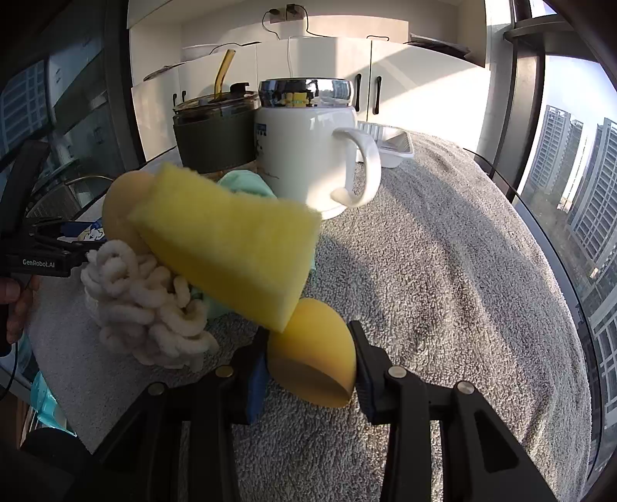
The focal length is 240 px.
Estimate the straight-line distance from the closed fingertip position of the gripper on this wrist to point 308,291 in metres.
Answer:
0.029

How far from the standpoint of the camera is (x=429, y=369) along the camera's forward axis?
109 mm

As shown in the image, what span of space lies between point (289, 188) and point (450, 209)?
0.598ft

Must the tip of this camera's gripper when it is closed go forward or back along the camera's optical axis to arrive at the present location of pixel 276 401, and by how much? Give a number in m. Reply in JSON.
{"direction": "back", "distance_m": 0.028}

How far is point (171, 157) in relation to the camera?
1.248ft

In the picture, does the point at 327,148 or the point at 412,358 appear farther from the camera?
the point at 327,148

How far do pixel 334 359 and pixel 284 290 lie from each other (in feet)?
0.117

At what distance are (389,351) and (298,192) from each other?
13.3cm

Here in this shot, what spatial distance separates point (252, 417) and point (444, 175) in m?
0.378

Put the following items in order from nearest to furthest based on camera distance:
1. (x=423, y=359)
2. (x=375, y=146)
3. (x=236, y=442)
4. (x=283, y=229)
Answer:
1. (x=283, y=229)
2. (x=236, y=442)
3. (x=423, y=359)
4. (x=375, y=146)

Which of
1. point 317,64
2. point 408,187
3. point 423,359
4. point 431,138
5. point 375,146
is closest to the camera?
point 423,359

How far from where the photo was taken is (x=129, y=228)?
75 mm

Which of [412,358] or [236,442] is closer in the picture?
[236,442]

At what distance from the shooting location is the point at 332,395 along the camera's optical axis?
8.4 centimetres

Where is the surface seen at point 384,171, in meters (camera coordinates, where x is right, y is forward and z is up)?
(0.101, 0.289, 0.130)

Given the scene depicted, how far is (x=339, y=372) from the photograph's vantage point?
80mm

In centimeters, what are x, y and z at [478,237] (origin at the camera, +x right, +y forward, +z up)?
(17.1, 19.3, 3.1)

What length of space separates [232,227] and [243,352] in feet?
0.173

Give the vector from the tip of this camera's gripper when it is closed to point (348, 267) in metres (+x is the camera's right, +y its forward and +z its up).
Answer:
(0.026, 0.035, 0.037)

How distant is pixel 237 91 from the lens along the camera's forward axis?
190 mm

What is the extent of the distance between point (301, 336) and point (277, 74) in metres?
0.849

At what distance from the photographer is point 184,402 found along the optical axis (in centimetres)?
6.3

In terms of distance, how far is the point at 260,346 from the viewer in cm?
9.2

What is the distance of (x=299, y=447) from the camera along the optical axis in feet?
0.281

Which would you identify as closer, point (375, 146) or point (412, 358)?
point (412, 358)

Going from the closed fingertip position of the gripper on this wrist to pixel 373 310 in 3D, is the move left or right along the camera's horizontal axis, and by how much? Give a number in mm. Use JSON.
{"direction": "right", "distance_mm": 38}

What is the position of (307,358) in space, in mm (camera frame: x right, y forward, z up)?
(-1, 81, -33)
